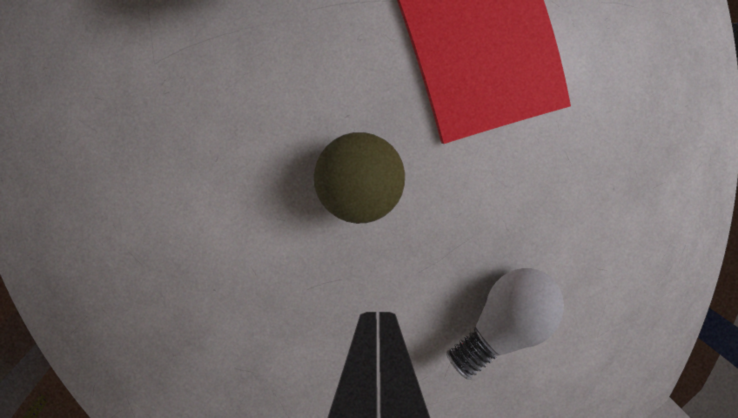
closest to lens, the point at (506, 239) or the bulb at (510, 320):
The bulb at (510, 320).
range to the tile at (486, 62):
160 mm.
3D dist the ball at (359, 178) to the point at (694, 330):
572 mm.
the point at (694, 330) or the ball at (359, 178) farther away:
The point at (694, 330).
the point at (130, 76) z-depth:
141 mm.
